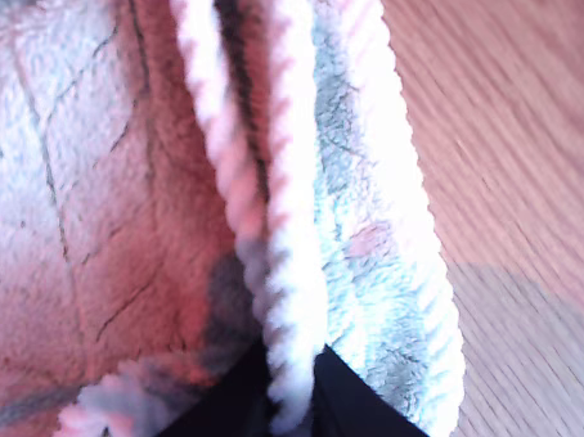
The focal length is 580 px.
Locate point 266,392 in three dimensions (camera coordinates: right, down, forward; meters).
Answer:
(-0.004, 0.030, 0.100)

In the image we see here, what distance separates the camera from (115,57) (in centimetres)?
13.9

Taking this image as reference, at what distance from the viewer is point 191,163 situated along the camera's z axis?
0.454ft

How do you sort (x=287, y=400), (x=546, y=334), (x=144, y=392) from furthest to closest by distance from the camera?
(x=546, y=334) > (x=144, y=392) > (x=287, y=400)

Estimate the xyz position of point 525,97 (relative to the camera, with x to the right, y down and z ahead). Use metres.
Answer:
(0.067, -0.035, 0.170)

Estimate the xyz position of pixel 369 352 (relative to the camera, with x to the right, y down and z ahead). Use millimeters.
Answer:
(18, 31, 135)

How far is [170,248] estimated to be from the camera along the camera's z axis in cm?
13.9

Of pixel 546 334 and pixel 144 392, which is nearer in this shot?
pixel 144 392

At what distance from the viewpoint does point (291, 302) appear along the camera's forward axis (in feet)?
0.357

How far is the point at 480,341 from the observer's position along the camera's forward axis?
0.528ft

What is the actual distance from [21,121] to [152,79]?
0.031 m

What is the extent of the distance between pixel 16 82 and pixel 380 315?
10.0 centimetres

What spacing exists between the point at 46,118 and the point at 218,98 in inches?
1.57

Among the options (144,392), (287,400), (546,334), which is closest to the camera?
(287,400)

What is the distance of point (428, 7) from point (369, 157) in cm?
5.6

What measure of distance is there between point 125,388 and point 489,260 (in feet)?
0.334

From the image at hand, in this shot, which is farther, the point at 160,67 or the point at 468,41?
the point at 468,41

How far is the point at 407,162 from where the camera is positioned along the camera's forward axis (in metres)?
0.145

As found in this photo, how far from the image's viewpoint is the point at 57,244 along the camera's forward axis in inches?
5.33

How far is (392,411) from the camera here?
92 millimetres

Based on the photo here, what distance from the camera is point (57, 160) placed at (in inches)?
5.29

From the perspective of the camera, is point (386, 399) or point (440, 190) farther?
point (440, 190)

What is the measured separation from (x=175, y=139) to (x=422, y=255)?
6.6 centimetres
